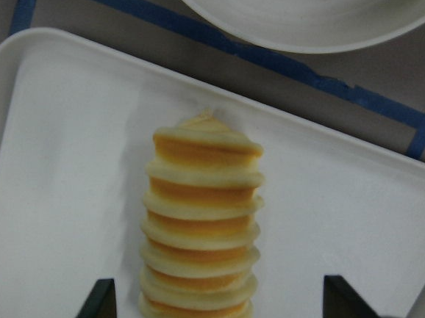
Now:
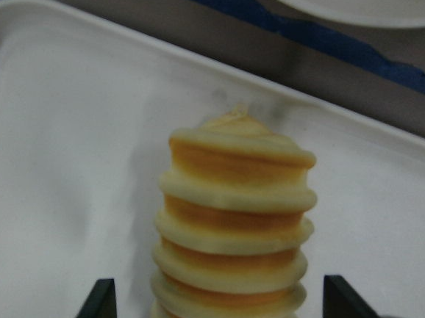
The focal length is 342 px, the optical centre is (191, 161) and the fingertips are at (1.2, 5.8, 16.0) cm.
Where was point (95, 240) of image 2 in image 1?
[93, 221]
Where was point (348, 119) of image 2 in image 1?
[289, 120]
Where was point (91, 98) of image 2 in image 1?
[92, 105]
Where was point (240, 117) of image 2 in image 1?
[206, 119]
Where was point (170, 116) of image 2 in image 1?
[154, 118]
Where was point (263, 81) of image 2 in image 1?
[224, 91]
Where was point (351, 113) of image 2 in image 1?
[292, 115]
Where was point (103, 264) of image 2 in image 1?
[99, 241]
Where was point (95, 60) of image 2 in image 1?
[95, 75]
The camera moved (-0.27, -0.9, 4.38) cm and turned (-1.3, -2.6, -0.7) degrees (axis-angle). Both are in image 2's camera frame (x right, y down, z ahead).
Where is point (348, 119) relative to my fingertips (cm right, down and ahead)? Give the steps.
Match in image 1: (289, 120)
Lens distortion: small
With the camera's turn undone = (289, 120) rotated by (1.3, 2.6, 0.7) degrees = (307, 113)
Parallax in x = 307 - 348 = -41 px
Pixels from centre = 307 - 191 = 116 px
Depth = (focal length * move right - pixels from centre * move ahead) / parallax = (342 * (-0.27) - 116 * 4.38) / (-41) = (-92.34 - 508.08) / (-41) = -600.42 / (-41) = 14.6 cm
Right of the camera = (x - centre x) * depth / focal length = (348 - 191) * 14.6 / 342 = 6.7 cm
Down from the camera = (y - centre y) * depth / focal length = (119 - 161) * 14.6 / 342 = -1.8 cm
From the fingertips = (right, down, depth) - fingertips = (6.7, -1.8, 14.6) - (1.2, 5.8, 16.0) = (5.5, -7.6, -1.4) cm
Between the fingers? no
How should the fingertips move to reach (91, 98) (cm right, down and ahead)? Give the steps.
Match in image 1: (92, 105)
Lens distortion: small
With the camera's turn undone = (92, 105) rotated by (1.3, 2.6, 0.7) degrees = (109, 97)
Parallax in x = 109 - 91 = 18 px
Pixels from centre = 109 - 191 = -82 px
Depth = (focal length * move right - pixels from centre * move ahead) / parallax = (342 * (-0.27) - (-82) * 4.38) / 18 = (-92.34 - (-359.16)) / 18 = 266.82 / 18 = 14.8 cm
Right of the camera = (x - centre x) * depth / focal length = (91 - 191) * 14.8 / 342 = -4.3 cm
Down from the camera = (y - centre y) * depth / focal length = (98 - 161) * 14.8 / 342 = -2.7 cm
From the fingertips = (right, down, depth) - fingertips = (-4.3, -2.7, 14.8) - (1.2, 5.8, 16.0) = (-5.5, -8.5, -1.2) cm
Between the fingers? no
